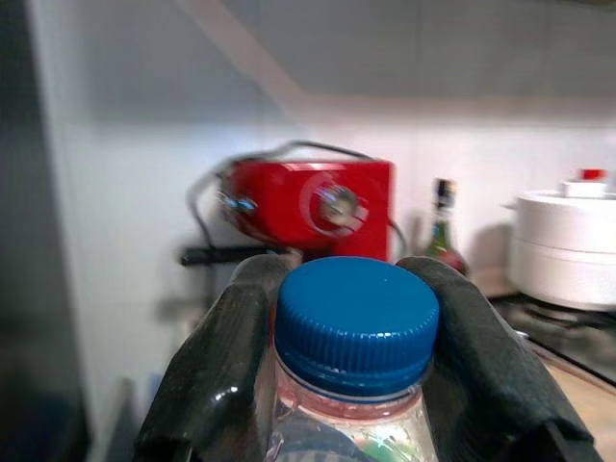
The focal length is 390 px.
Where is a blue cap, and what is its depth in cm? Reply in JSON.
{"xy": [358, 318], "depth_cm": 6.5}
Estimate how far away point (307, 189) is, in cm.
44.3
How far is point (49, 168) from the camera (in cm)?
51.0
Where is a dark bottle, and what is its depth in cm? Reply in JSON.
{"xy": [441, 249], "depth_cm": 64.7}
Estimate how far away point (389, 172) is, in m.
0.47
